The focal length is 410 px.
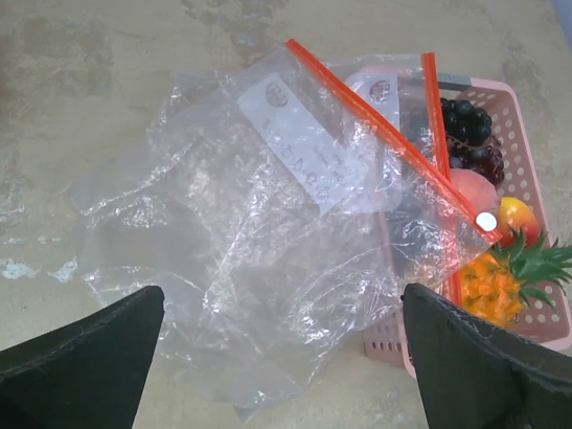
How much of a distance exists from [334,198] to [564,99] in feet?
1.654

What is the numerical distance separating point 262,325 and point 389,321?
110 millimetres

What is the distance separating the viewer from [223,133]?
1.239 feet

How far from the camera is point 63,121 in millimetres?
372

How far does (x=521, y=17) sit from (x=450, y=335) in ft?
2.369

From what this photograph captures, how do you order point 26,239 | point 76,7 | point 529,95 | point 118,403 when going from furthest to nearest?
point 529,95, point 76,7, point 26,239, point 118,403

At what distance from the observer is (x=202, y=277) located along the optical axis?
36.5cm

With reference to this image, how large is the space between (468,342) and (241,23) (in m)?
0.452

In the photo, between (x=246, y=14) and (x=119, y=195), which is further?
(x=246, y=14)

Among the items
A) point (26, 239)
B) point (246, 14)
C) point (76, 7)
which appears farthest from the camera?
point (246, 14)

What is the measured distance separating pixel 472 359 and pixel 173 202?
330 mm

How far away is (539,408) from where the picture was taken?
6.3 centimetres

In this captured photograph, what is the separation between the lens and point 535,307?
1.397 ft

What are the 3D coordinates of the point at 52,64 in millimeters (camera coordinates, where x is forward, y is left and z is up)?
(382, 213, 137)

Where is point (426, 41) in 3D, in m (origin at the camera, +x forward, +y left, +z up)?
(0.550, -0.192, 0.236)

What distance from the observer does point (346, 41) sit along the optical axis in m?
0.503

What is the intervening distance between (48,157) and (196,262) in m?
0.156

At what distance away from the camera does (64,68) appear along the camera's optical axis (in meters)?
0.385

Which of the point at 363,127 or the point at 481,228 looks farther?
the point at 363,127

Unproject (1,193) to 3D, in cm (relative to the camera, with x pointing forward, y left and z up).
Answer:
(34.2, 23.3, 1.7)

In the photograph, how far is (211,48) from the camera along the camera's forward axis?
17.31 inches

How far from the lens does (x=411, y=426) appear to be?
1.321 ft

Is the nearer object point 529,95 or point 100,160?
point 100,160
